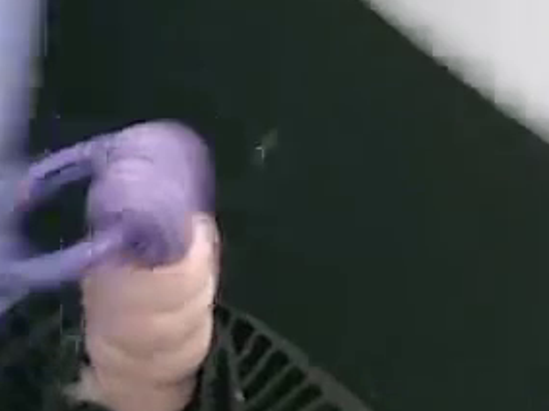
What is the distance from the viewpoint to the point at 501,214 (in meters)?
0.580

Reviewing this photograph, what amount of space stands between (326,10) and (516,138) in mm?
183

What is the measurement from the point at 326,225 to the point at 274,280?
53 mm

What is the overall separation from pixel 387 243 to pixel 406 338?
5.4 centimetres

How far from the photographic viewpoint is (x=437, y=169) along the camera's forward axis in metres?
0.551

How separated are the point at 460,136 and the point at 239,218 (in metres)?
0.210

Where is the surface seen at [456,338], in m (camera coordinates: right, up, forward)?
(0.104, -0.076, 0.508)

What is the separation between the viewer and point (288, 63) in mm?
490

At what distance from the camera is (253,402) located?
0.109 metres

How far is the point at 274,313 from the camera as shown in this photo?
424 mm

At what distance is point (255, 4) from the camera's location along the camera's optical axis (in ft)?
1.603

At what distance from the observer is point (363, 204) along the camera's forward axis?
493 millimetres

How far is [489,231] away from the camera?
1.853 ft

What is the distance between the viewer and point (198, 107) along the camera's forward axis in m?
0.438

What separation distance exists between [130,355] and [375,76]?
17.56 inches

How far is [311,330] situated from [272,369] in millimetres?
323

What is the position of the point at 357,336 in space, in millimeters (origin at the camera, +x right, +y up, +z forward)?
(43, -68, 456)

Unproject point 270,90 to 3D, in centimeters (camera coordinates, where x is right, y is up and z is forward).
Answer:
(-0.2, 6.3, 47.5)
